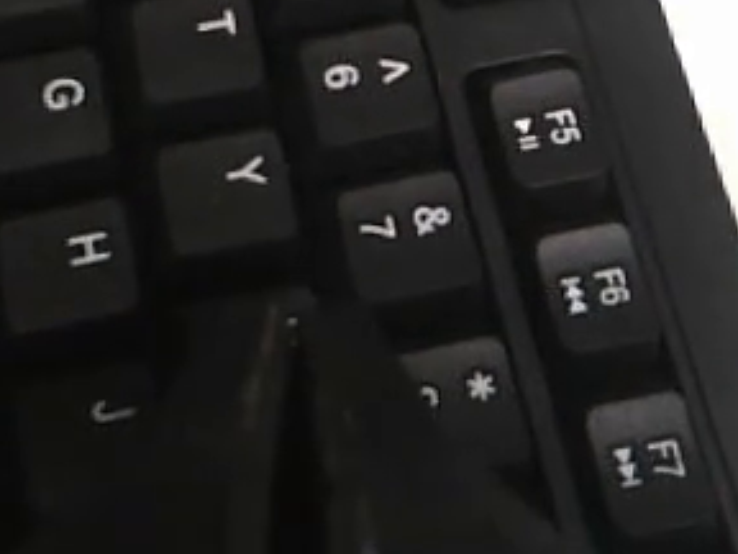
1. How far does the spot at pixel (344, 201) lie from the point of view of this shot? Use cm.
14.3 centimeters.
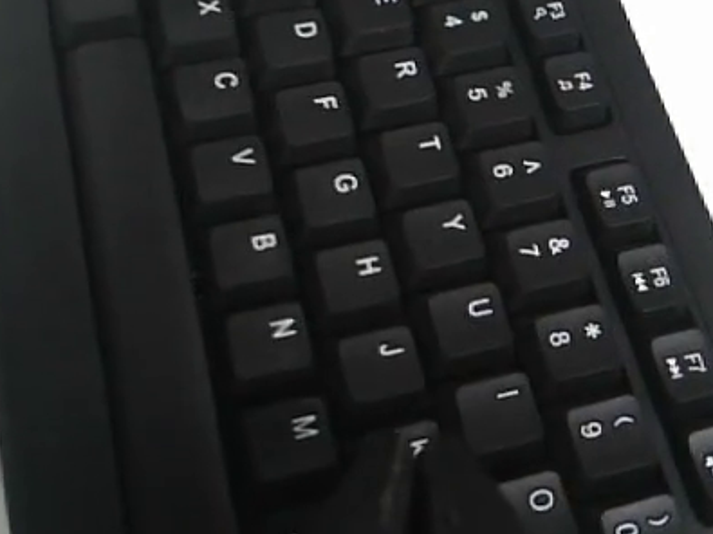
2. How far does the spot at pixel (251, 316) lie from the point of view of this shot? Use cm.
16.9 centimeters.
